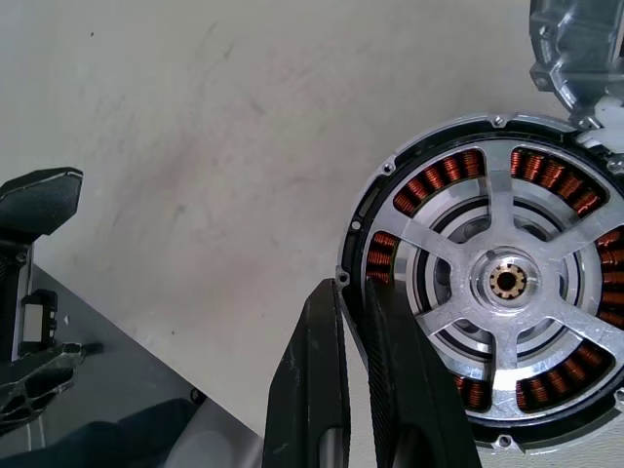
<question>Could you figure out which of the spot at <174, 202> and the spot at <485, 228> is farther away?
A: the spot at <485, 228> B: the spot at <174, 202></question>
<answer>B</answer>
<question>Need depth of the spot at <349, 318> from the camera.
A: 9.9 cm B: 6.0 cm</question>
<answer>A</answer>
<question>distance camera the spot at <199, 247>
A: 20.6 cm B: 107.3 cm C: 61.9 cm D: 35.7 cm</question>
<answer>A</answer>
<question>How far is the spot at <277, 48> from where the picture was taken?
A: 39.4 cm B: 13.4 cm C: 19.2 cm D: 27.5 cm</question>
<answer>C</answer>
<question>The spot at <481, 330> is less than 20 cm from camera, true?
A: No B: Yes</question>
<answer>B</answer>
